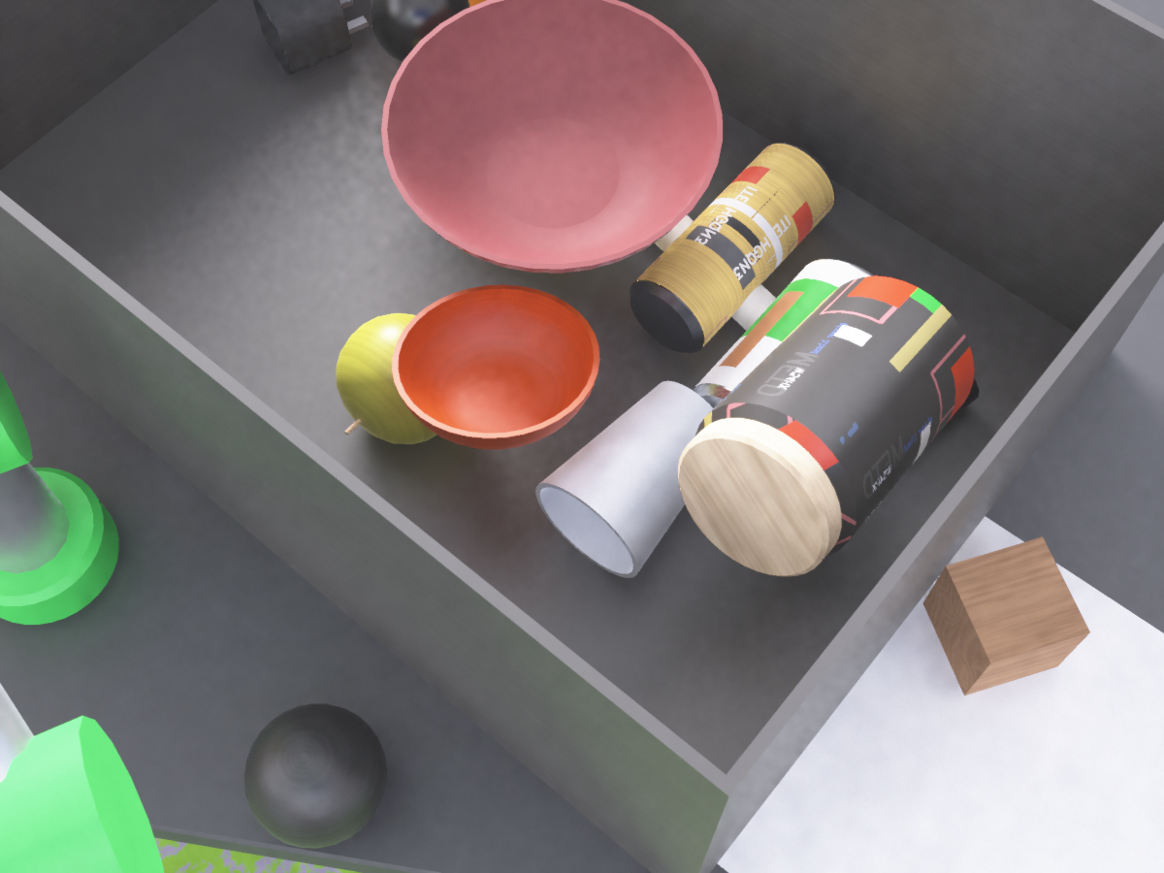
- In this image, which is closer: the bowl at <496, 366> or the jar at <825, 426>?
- The jar.
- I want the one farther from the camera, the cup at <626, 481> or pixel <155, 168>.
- Pixel <155, 168>.
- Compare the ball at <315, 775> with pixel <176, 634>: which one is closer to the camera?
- The ball at <315, 775>.
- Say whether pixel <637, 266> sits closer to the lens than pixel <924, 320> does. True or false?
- False.
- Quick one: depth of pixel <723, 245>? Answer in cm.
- 77.5 cm.
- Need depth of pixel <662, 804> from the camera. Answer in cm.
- 55.1 cm.
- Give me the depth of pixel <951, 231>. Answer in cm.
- 82.0 cm.
